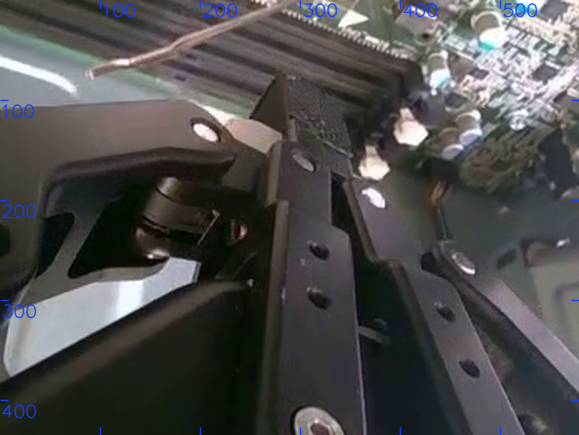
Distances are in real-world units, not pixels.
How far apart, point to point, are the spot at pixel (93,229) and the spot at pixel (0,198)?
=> 3.0cm.
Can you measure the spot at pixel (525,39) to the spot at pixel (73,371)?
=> 17.1cm.
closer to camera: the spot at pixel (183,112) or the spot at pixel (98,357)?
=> The spot at pixel (98,357).
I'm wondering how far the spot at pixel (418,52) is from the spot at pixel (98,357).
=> 15.5cm.
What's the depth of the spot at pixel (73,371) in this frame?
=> 6.7cm.
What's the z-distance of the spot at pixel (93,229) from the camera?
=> 10.3cm.
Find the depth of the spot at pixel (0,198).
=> 7.4cm.
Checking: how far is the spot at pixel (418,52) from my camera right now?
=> 19.7cm.
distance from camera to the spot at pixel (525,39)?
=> 19.3cm.
